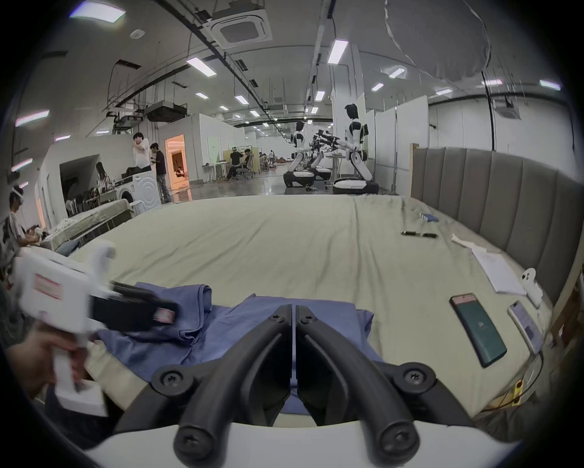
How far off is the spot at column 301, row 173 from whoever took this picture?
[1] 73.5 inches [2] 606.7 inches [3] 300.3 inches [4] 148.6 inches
4
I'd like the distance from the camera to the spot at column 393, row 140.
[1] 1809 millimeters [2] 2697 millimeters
2
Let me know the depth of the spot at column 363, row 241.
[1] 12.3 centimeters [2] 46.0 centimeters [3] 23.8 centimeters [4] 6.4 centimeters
2
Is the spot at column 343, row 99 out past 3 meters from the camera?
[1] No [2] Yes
2
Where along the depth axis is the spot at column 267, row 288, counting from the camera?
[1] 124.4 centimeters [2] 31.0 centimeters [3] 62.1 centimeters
2
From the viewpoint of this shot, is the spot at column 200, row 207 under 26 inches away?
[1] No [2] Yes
1
